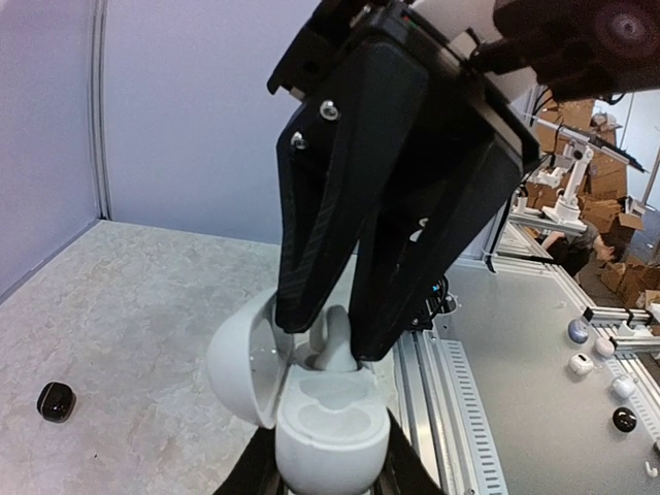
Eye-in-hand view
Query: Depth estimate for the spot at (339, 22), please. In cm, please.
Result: It's about 9.7 centimetres away.
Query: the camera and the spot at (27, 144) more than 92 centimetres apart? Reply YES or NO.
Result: NO
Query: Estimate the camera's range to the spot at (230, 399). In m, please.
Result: The depth is 0.069 metres.
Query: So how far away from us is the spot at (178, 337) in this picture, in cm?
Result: Depth: 48.8 centimetres.
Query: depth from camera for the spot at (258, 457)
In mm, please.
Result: Somewhere near 67 millimetres.
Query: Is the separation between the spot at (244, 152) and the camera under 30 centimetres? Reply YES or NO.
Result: NO
